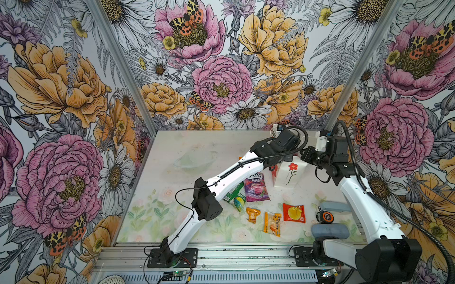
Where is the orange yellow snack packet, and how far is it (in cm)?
(271, 221), 83.6 cm
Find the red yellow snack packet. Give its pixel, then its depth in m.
(296, 214), 0.861 m
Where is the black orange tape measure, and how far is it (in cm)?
(324, 217), 83.4 cm
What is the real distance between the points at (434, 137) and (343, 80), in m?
0.525
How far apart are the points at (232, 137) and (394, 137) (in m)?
0.818
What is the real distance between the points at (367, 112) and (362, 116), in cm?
3.9
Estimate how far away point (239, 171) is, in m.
0.543
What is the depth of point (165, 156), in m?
1.095
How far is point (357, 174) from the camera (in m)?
0.505
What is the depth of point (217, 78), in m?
0.982
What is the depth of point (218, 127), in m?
1.254
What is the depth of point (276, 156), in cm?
57.4
